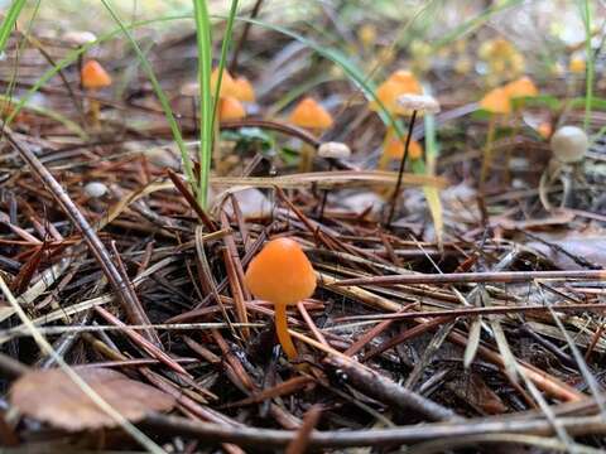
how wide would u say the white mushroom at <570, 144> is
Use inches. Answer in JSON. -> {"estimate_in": 0.4}
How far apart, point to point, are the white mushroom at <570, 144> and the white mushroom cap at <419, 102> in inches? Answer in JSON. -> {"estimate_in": 2.1}
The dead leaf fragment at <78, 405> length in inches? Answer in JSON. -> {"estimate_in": 1.1}
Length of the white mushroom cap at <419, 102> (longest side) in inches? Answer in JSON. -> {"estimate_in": 0.4}
